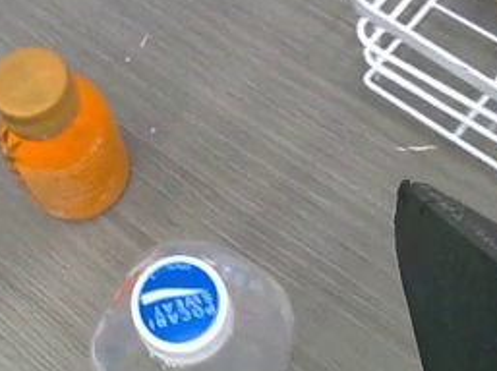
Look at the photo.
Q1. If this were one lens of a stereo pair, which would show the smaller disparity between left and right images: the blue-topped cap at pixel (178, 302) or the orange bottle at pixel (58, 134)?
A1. The orange bottle

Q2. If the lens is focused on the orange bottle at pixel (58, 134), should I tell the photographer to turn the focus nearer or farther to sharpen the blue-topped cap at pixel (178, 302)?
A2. Nearer

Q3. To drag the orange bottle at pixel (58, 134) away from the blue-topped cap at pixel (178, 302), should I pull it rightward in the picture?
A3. No

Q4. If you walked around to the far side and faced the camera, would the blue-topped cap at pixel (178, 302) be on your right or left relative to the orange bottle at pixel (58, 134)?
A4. Left

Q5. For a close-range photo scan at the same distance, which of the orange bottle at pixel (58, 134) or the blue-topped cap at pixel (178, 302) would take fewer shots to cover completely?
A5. The blue-topped cap

